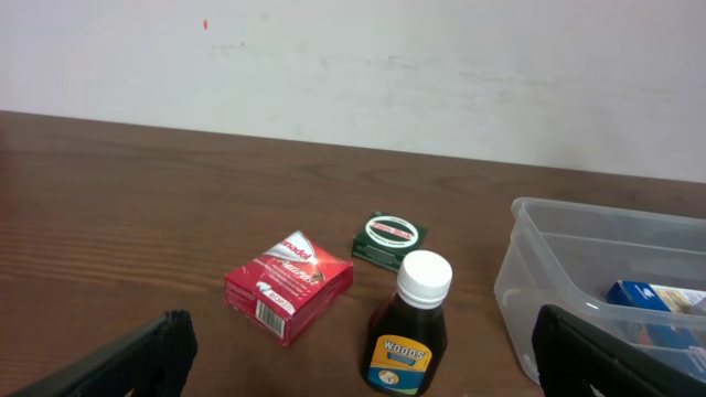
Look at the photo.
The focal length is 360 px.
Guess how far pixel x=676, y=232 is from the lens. 0.333 m
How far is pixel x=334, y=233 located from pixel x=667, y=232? 0.327 m
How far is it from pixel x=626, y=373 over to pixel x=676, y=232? 0.371 m
